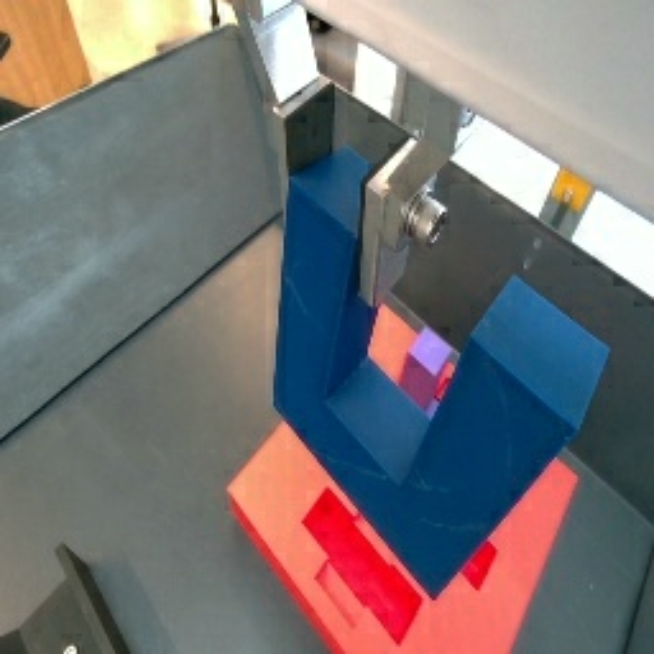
> Is the point at <24, 52> more than 3000 millimeters from where the picture was taken?
no
> Please tell me the depth of the point at <157, 157> as seen from the camera. [millimetres] A rough figure will do.
506 millimeters
> distance camera the point at <348, 448>
[millimetres] A rough figure will do.
170 millimeters
> As seen in the photo, which lies farther from the camera: the point at <90, 47> or the point at <231, 251>?
the point at <90, 47>
> Which object, the point at <553, 471> or the point at <433, 604>, has more distance to the camera?
the point at <553, 471>
